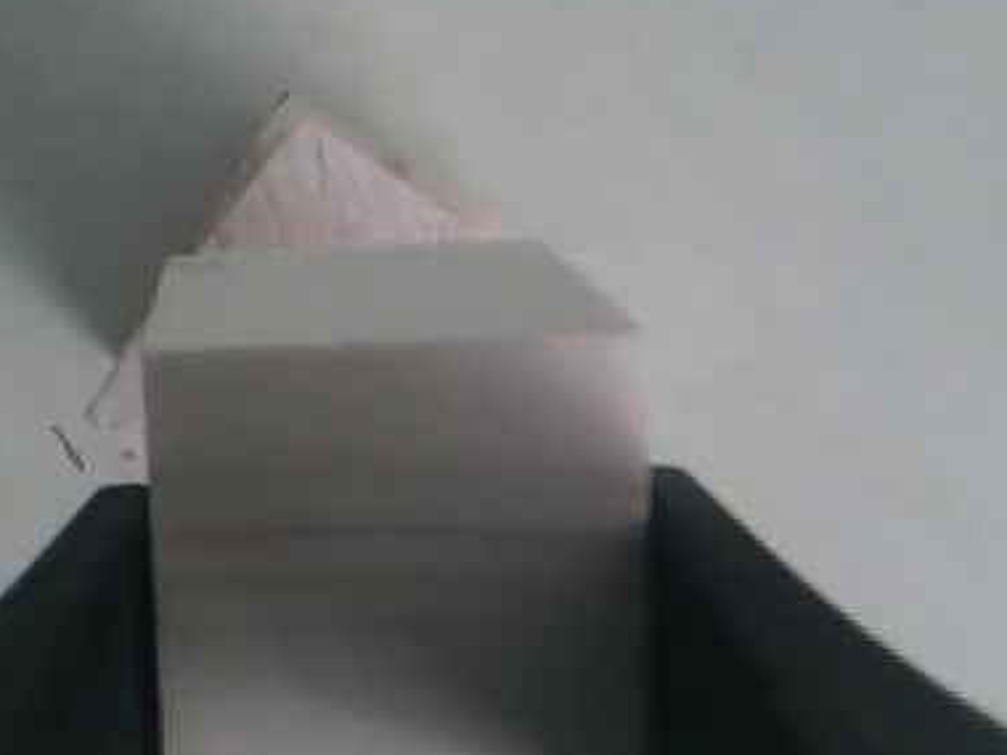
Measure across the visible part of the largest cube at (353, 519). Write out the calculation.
True size: about 3.9 cm
Edge pixels: (155, 530), (642, 504)
Apparent size = sqrt((642 - 155)^2 + (530 - 504)^2) = 488 px
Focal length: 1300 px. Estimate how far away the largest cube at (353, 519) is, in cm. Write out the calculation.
Depth = focal length * true size / apparent size = 1300 * 3.9 / 488 = 10.4 cm
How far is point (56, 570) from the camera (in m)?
0.099
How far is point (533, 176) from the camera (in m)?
0.363
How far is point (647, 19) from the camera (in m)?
0.367
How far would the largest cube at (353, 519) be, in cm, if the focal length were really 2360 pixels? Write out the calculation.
Depth = focal length * true size / apparent size = 2360 * 3.9 / 488 = 18.9 cm
